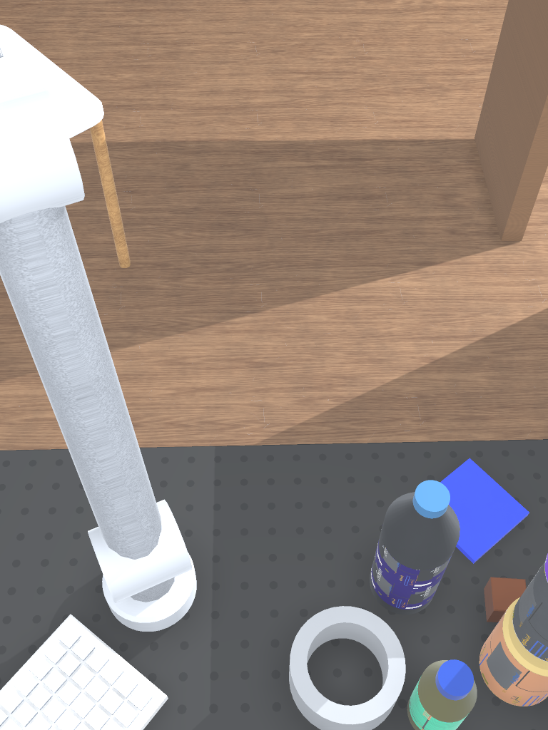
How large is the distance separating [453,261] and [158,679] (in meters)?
1.471

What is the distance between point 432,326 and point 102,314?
774 mm

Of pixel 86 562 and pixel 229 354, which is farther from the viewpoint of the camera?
pixel 229 354

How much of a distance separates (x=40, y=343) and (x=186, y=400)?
122.9 cm

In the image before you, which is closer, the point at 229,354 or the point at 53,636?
the point at 53,636

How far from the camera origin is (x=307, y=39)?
2.597 metres

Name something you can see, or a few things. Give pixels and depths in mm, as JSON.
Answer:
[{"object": "cube", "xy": [501, 596], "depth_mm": 822}]

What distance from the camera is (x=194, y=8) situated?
2698mm

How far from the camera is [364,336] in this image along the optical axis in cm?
190.7

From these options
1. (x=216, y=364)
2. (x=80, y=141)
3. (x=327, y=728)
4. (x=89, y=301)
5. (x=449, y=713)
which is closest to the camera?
(x=89, y=301)

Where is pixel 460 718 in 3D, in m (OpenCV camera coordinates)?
(0.162, 0.307, 0.716)

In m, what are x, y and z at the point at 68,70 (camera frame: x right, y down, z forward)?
(-0.620, -0.889, 2.498)

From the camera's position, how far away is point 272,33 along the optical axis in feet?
8.585

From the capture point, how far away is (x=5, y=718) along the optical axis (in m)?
0.770

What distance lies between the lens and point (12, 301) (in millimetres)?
567

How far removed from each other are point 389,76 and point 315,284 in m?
0.867

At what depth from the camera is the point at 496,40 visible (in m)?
2.596

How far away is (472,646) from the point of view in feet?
2.716
